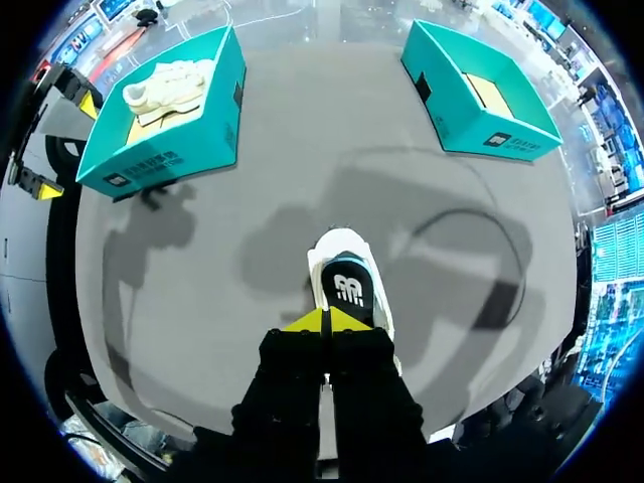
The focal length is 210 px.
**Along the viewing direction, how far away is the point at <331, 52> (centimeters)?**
39.4

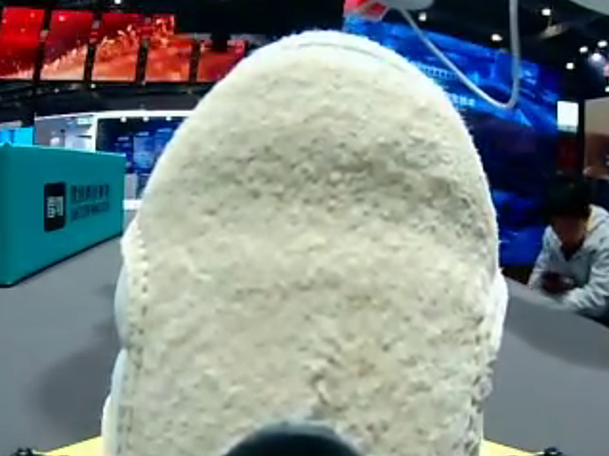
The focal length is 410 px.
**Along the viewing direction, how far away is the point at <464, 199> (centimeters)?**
6.4

